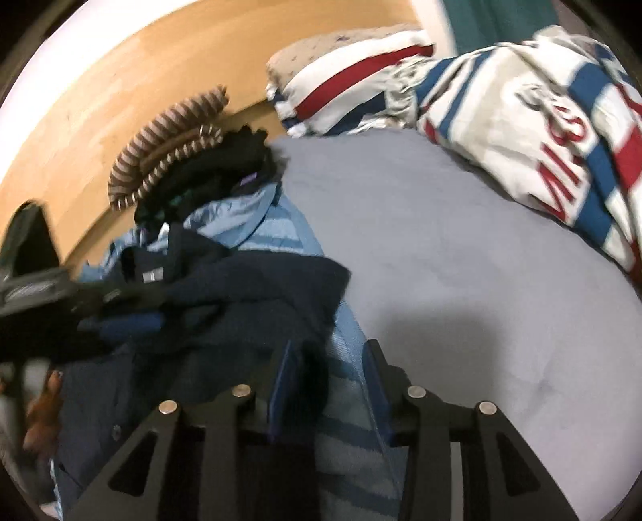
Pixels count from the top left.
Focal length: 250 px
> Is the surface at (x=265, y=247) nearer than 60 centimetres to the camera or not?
yes
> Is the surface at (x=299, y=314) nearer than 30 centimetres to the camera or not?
yes
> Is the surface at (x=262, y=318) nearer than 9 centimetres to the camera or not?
no
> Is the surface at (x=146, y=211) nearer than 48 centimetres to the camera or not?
yes
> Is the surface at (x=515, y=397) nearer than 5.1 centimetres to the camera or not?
no
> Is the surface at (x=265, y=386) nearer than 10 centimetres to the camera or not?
yes
